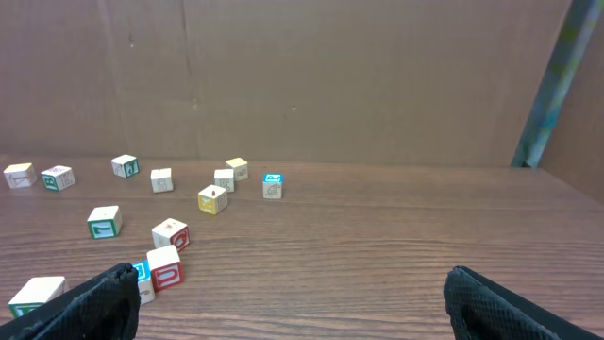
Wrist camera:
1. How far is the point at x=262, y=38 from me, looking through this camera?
532 millimetres.
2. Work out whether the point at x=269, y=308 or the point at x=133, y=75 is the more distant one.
The point at x=133, y=75, I'd say.
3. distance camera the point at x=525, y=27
Maybe 539 millimetres.
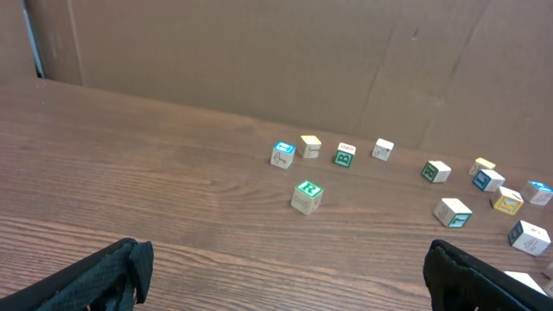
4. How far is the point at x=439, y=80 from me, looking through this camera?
552 millimetres.
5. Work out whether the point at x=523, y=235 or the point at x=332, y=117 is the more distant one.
The point at x=332, y=117, I'd say.
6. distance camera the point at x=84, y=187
Maybe 344 millimetres.
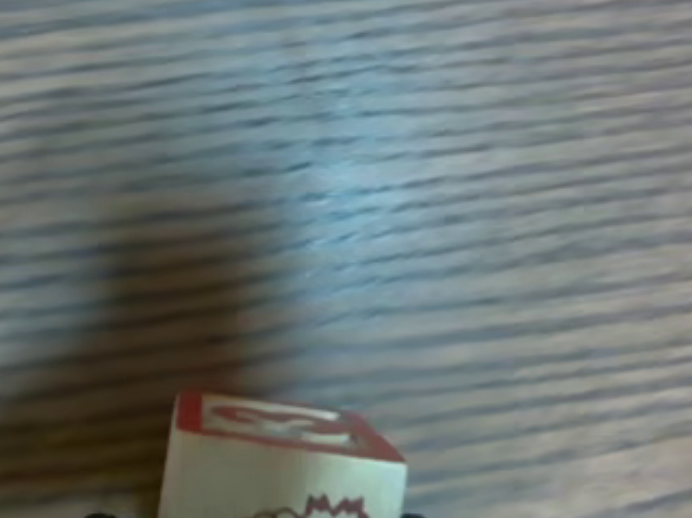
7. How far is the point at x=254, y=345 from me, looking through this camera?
112 millimetres.
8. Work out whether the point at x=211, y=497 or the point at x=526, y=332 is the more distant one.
The point at x=526, y=332, I'd say.
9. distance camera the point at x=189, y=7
Maybe 111 millimetres.
